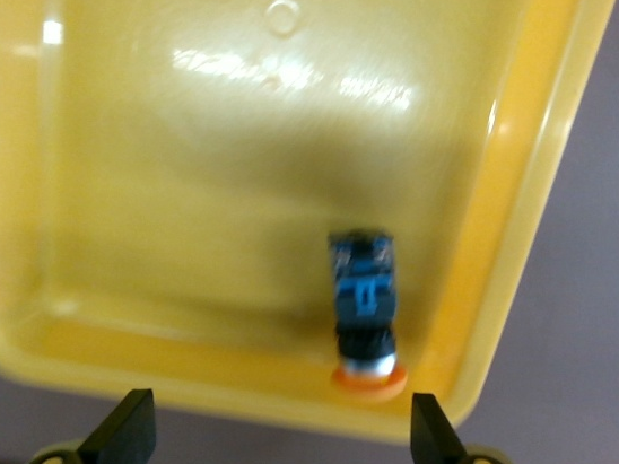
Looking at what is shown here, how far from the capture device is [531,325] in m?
0.242

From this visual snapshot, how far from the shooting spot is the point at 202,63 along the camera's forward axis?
20.8 cm

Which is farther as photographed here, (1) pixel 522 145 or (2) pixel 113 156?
(2) pixel 113 156

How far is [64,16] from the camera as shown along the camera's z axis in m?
0.204

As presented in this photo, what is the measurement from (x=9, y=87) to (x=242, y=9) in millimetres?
110

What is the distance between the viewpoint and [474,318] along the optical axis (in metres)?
0.217

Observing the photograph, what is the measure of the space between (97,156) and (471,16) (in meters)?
0.191

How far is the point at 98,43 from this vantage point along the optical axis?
20.7cm

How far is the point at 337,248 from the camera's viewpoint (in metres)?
0.201

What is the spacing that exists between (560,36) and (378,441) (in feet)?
0.770

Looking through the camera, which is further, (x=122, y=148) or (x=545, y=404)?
(x=545, y=404)

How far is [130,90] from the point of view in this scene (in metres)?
0.212

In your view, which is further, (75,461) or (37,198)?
(37,198)

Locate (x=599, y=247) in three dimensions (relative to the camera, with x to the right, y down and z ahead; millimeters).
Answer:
(155, 8, 230)

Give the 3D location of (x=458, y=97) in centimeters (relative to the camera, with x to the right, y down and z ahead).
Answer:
(7.1, -6.4, 21.0)

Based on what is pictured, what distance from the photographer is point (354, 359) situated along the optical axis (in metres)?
0.209

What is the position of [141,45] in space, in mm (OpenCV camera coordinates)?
(-78, -87, 207)

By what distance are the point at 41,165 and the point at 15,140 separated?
0.055 feet

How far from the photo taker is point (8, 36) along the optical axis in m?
0.192

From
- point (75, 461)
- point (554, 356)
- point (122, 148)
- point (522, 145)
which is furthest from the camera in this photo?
point (554, 356)

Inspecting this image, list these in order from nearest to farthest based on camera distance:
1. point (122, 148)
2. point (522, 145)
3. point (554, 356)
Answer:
point (522, 145) < point (122, 148) < point (554, 356)

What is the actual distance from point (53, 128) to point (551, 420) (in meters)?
0.322

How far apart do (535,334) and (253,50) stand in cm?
21.4
